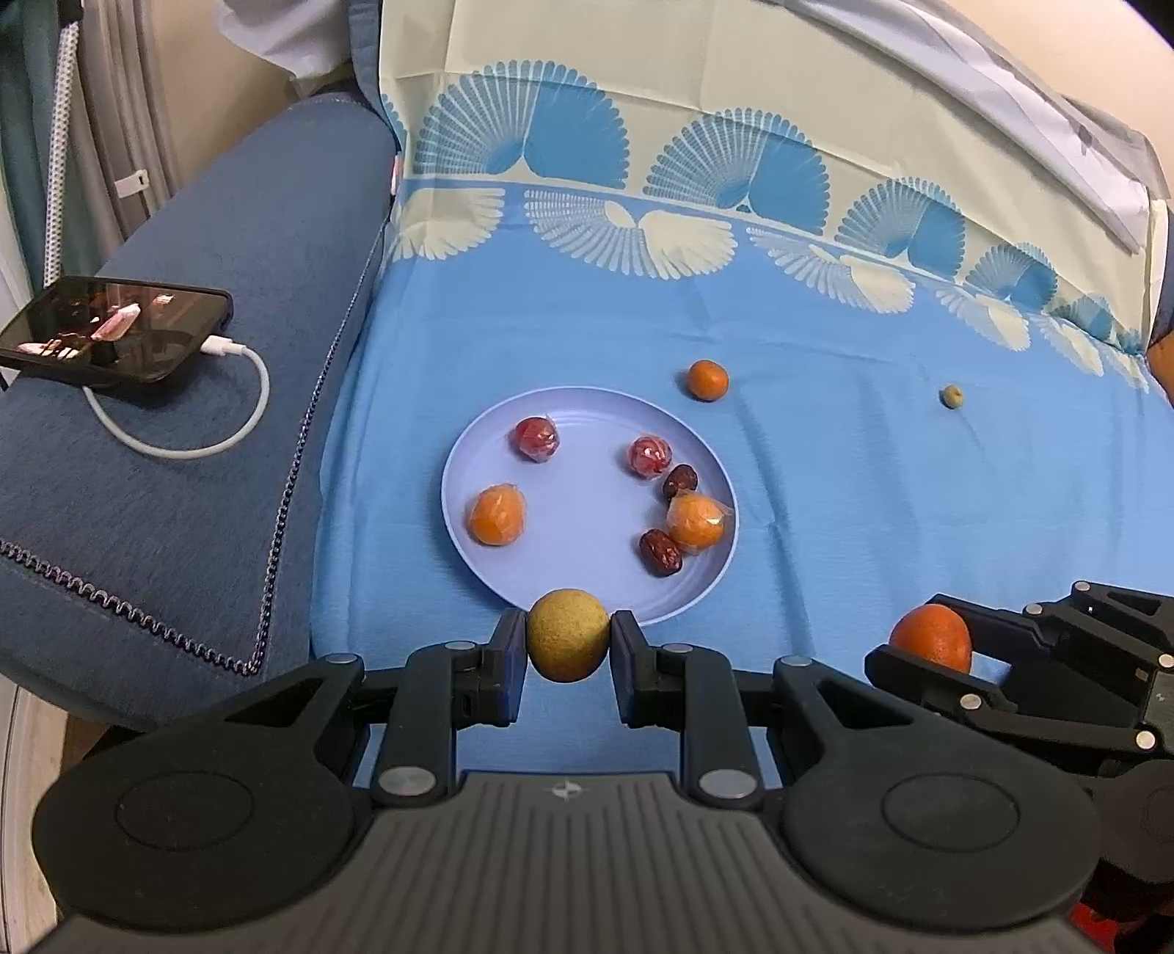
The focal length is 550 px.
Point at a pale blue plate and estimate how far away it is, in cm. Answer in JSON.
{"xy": [588, 441], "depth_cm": 41.3}
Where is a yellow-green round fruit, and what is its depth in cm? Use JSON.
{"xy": [567, 633], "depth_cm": 13.1}
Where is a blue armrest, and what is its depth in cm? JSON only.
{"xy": [183, 526], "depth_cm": 20.2}
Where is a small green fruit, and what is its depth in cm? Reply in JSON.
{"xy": [951, 397], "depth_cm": 51.6}
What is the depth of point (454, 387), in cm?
44.0
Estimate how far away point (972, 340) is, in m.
0.623
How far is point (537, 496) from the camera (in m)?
0.379
